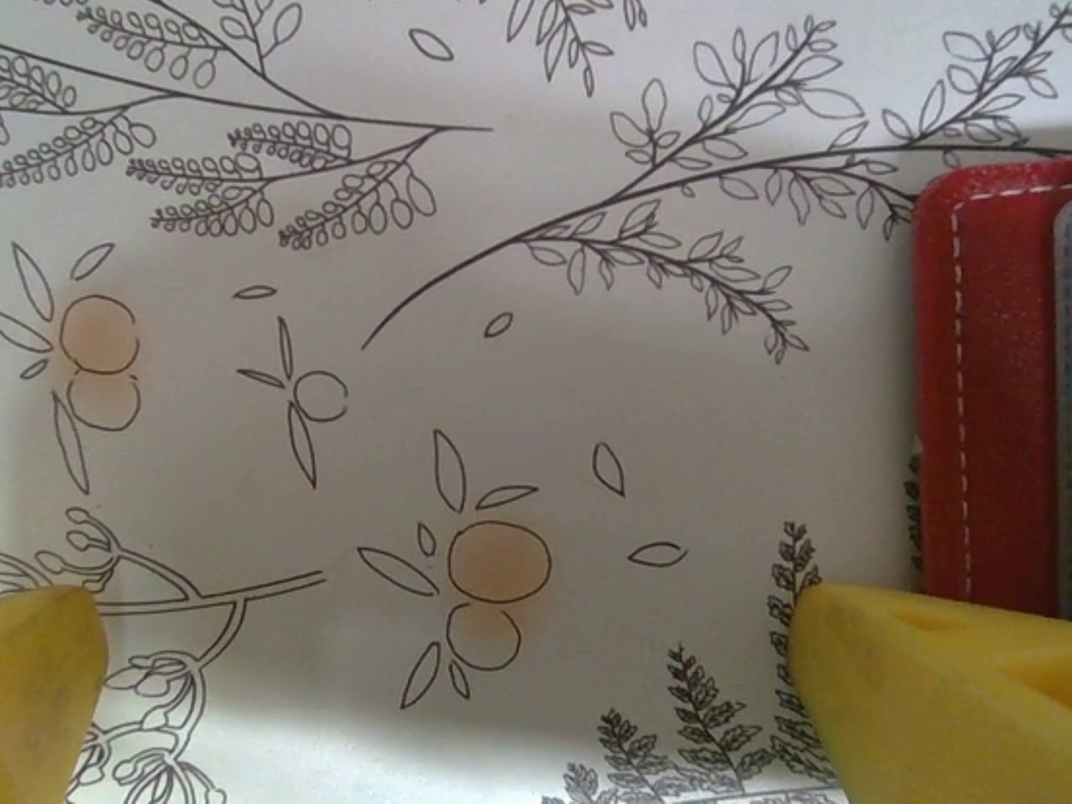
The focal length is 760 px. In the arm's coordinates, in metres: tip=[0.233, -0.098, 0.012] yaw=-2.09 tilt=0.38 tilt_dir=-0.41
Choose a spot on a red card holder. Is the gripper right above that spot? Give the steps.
Red card holder: pixel (983, 226)
Where the gripper would land: (476, 609)
Gap right in the image ≈ 0.056 m
Gap up in the image ≈ 0.046 m
Image right, in the arm's axes = (cos(yaw), sin(yaw)) = (cos(-2.09), sin(-2.09)) = (-0.496, -0.868)
Image up, in the arm's axes = (-sin(yaw), cos(yaw)) = (0.868, -0.496)
Move = gap right * image right + gap up * image up = 0.056 * (-0.496, -0.868) + 0.046 * (0.868, -0.496) = (0.012, -0.071) m
New position = tip + move = (0.233, -0.098) + (0.012, -0.071) = (0.245, -0.169) m
Length of the move = sqrt(0.012^2 + (-0.071)^2) = 0.072 m
Lined up (within 0.02 m)? 0.072 >= 0.02, so no
